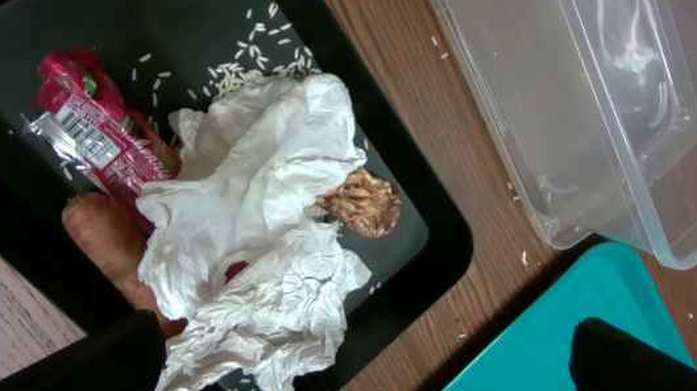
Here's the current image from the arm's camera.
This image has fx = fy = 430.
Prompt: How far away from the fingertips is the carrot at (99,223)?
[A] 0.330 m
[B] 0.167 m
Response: [B] 0.167 m

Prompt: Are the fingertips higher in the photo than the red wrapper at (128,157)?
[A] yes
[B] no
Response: [B] no

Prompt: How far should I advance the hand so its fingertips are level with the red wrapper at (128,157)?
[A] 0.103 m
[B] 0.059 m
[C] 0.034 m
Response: [A] 0.103 m

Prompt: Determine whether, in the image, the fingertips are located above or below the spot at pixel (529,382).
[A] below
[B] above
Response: [B] above

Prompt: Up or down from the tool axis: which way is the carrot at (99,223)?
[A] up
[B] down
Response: [B] down

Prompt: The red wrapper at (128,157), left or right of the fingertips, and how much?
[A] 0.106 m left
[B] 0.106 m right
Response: [A] 0.106 m left

